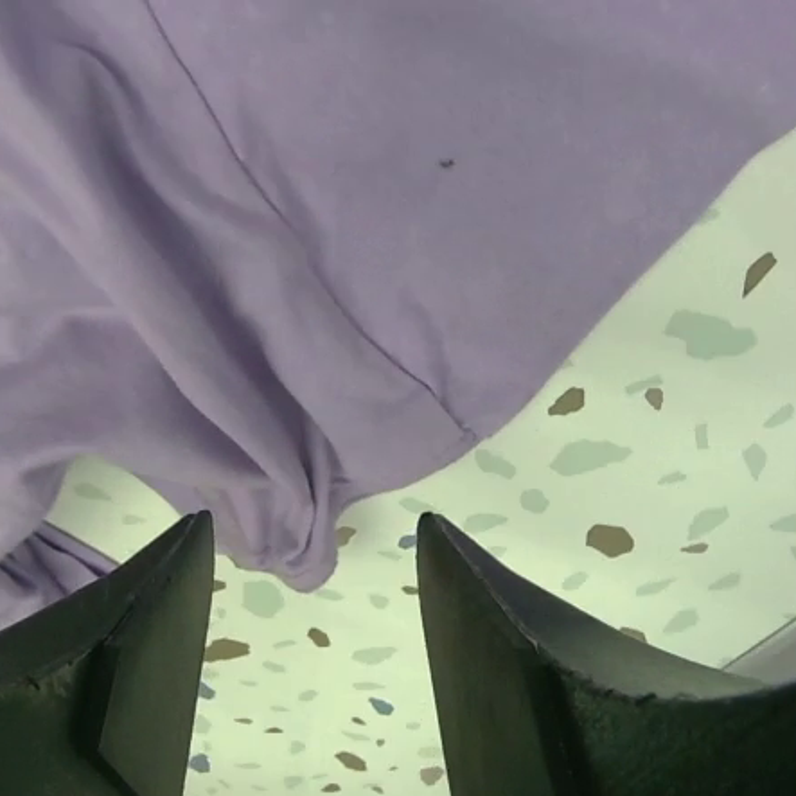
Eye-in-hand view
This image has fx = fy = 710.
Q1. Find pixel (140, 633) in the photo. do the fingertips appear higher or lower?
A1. Higher

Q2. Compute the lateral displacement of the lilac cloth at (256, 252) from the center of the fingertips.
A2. Left: 0.017 m

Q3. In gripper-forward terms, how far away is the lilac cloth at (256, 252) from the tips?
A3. About 0.087 m

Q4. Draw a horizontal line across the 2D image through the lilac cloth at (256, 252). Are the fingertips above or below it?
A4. Below

